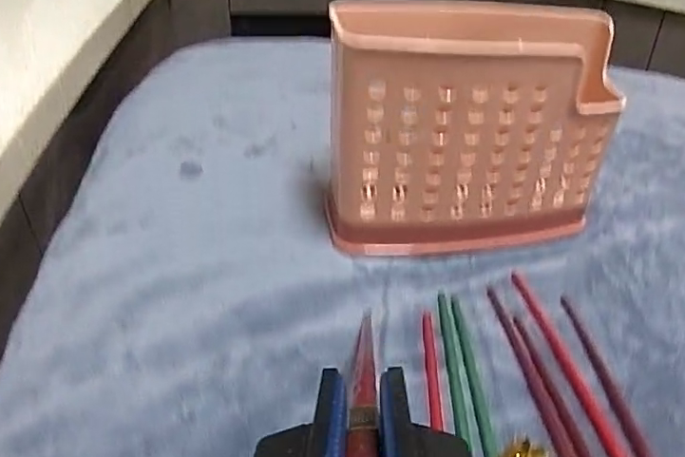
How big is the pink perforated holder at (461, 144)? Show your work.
True size ≈ 16.5 cm
Opposite edges: (472, 251), (477, 2)
Size in pixels = √((477 − 472)² + (251 − 2)²) = 249 px
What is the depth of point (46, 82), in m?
0.444
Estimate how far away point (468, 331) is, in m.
0.338
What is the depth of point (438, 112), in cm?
32.3
